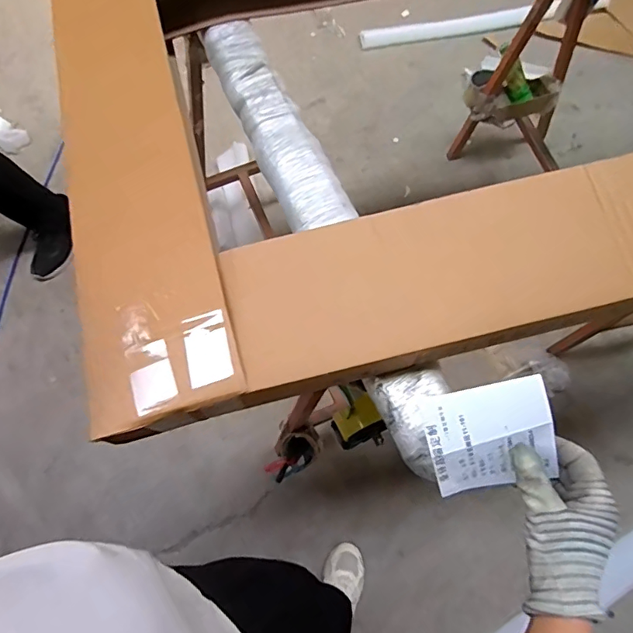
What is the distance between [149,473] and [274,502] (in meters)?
0.346

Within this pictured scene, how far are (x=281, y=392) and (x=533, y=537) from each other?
278 millimetres

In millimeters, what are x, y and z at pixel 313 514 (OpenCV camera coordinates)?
(-7, 530, 1296)

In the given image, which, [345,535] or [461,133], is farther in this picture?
[461,133]

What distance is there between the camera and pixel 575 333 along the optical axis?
1370 mm

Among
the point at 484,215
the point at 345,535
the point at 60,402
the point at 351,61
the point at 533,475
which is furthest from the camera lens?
the point at 351,61

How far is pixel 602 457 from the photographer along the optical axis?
1.331 m

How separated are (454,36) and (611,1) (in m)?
0.703

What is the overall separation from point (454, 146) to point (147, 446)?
1.433m

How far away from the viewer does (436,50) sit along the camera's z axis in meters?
2.011

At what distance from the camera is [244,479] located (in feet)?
4.343

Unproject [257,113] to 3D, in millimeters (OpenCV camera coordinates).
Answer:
(-91, -311, 745)

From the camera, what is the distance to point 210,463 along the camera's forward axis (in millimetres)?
1324

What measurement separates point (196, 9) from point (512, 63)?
1049 millimetres

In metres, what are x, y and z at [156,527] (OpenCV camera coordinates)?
(-0.425, 0.559, 1.286)

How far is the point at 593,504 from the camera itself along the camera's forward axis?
366 mm

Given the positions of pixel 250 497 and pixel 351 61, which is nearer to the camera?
pixel 250 497

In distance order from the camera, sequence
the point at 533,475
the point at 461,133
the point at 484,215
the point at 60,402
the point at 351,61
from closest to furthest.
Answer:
the point at 533,475 < the point at 484,215 < the point at 60,402 < the point at 461,133 < the point at 351,61

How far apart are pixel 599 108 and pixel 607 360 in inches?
41.32

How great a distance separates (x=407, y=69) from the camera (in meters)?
1.973

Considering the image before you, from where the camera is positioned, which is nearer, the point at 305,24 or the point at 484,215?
the point at 484,215

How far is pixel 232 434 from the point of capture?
1332mm

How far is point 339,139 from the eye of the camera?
1.853m
